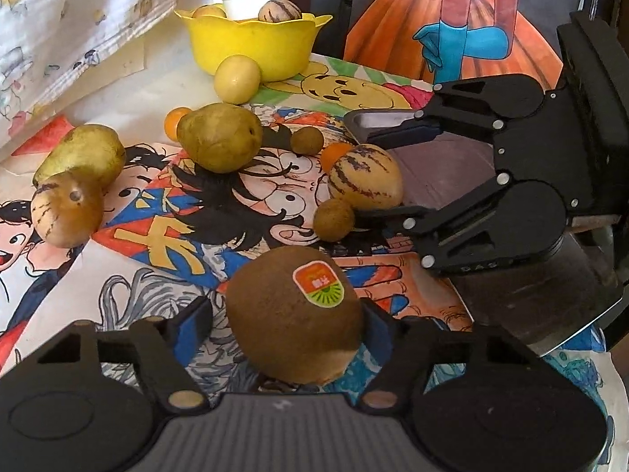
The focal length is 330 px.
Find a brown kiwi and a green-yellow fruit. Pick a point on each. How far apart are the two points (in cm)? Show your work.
Brown kiwi: at (298, 341), depth ≈ 11.6 cm
Green-yellow fruit: at (222, 135), depth ≈ 22.9 cm
Offset across the image ≈ 11.7 cm
Depth offset = 22.9 - 11.6 = 11.3 cm
Straight-line distance = sqrt(offset across the image^2 + depth offset^2) = sqrt(11.7^2 + 11.3^2) = 16.3 cm
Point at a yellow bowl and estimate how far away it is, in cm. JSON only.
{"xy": [281, 47], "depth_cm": 36.8}
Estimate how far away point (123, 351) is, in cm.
8.5
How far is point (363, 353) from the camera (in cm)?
15.3
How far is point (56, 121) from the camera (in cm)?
27.5
